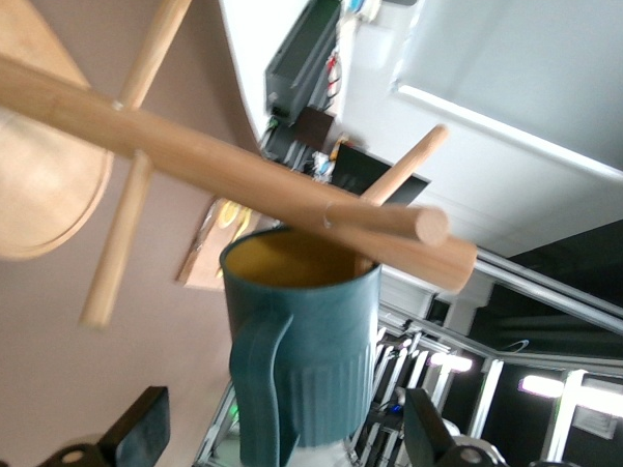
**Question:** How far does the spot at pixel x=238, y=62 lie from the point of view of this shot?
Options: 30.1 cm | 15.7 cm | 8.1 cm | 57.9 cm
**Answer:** 57.9 cm

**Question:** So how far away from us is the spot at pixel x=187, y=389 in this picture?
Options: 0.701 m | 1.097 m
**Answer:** 1.097 m

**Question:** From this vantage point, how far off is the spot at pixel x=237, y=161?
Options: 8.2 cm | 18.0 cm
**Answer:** 18.0 cm

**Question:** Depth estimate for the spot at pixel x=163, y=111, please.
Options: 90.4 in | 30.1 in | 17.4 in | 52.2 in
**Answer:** 17.4 in

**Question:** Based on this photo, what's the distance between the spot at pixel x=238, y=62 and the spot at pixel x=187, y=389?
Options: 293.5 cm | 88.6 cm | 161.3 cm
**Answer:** 88.6 cm

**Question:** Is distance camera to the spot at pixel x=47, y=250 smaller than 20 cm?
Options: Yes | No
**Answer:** No

